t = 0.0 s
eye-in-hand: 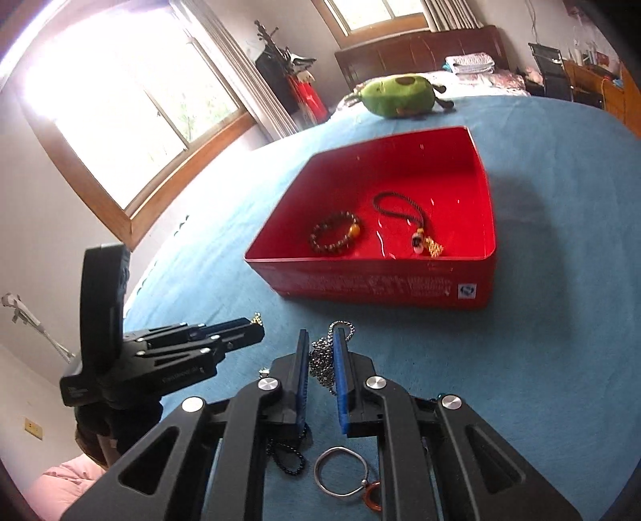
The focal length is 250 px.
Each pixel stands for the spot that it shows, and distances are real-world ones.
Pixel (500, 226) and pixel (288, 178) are 442 mm apart.
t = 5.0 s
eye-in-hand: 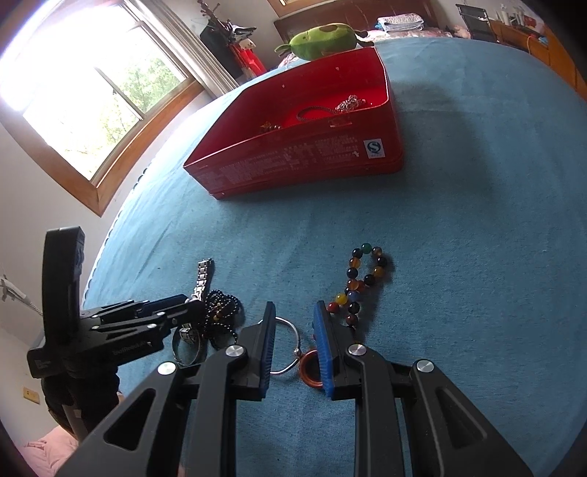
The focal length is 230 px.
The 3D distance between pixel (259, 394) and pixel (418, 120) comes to 285 mm.
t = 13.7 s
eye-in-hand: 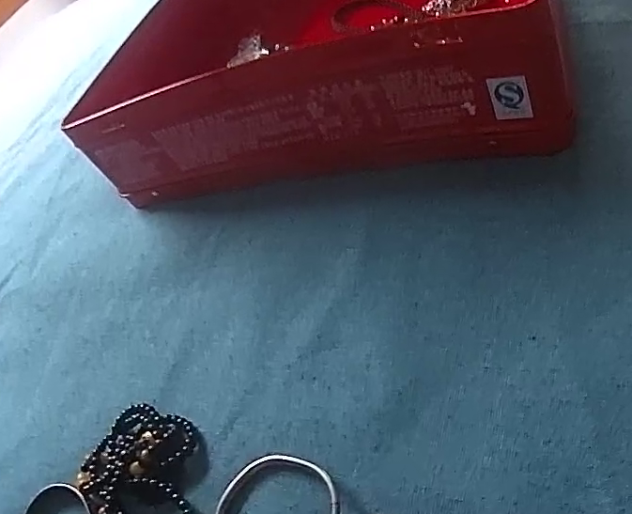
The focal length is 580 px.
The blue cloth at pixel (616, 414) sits 151 mm from the camera.
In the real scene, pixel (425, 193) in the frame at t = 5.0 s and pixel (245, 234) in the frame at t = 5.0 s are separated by 178 mm, point to point.
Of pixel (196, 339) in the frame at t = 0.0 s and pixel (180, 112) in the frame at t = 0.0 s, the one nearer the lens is pixel (196, 339) in the frame at t = 0.0 s.
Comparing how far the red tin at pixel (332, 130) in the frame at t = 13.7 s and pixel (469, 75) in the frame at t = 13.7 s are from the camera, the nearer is pixel (469, 75) in the frame at t = 13.7 s.
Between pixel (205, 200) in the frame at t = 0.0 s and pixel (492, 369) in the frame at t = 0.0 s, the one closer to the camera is pixel (492, 369) in the frame at t = 0.0 s.
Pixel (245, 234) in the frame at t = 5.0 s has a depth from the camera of 233 mm.
